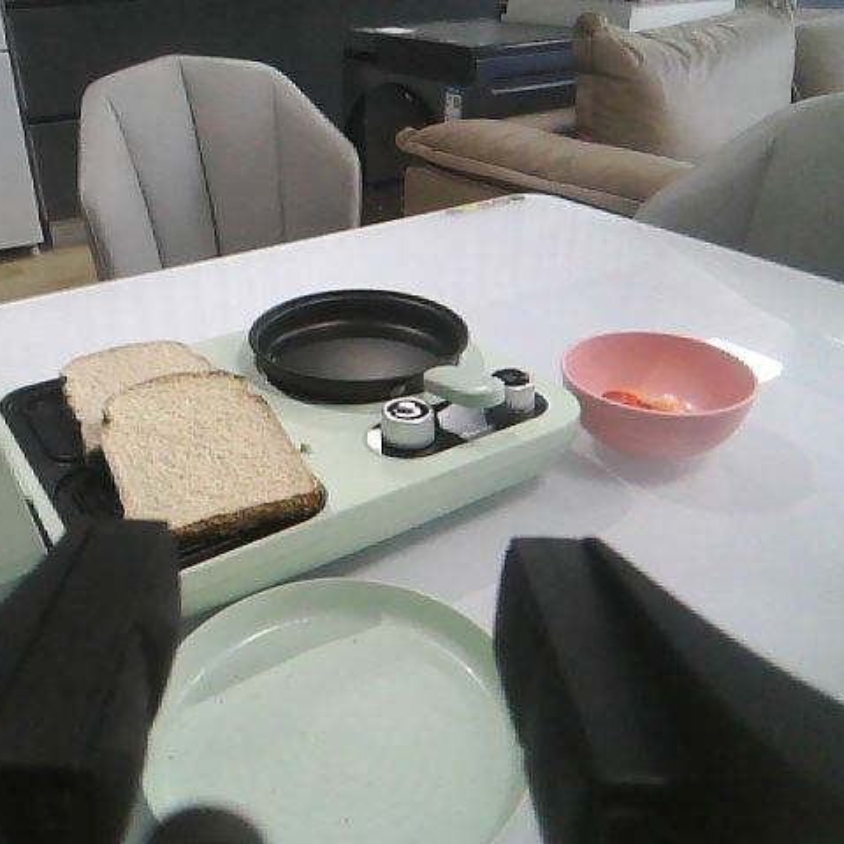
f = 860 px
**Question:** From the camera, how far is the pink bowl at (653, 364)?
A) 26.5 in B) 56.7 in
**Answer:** A

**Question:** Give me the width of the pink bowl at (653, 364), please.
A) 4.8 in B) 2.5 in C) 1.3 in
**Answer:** A

